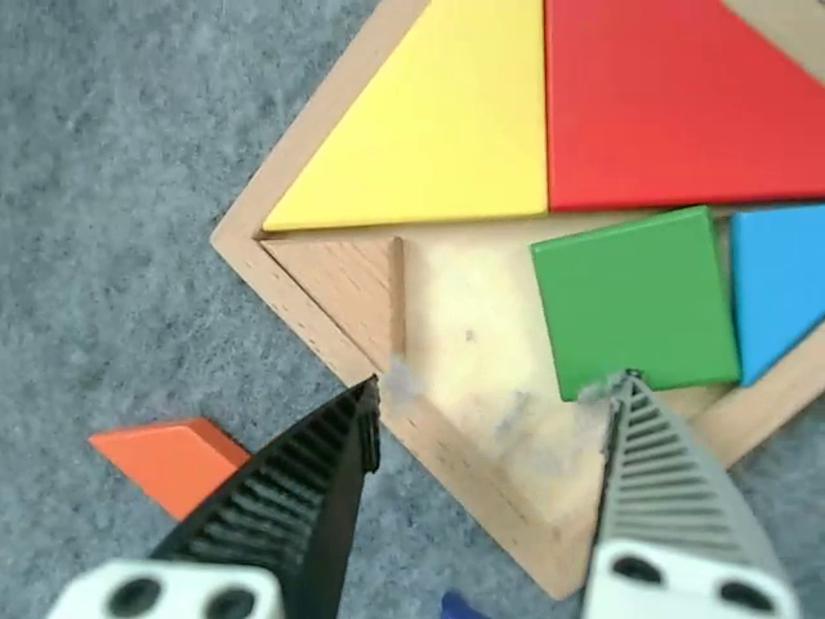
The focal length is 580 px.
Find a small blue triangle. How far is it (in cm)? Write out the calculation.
Location: (780, 290)
Edge pixels: (777, 208), (777, 359)
Size in pixels = 359 − 208 = 151 px
Actual size ≈ 2.9 cm
Depth = focal length × actual size / size in pixels = 580 × 2.9 / 151 = 11.1 cm
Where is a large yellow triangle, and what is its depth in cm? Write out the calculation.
Location: (438, 129)
Edge pixels: (399, 44), (408, 222)
Size in pixels = √((408 − 399)² + (222 − 44)²) = 178 px
Actual size ≈ 3.9 cm
Depth = focal length × actual size / size in pixels = 580 × 3.9 / 178 = 12.7 cm
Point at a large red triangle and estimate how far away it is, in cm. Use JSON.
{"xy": [670, 105], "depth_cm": 11.5}
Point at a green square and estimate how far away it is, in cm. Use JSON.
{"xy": [638, 303], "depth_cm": 12.0}
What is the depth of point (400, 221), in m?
0.134
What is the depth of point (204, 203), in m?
0.159
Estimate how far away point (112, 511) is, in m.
0.180
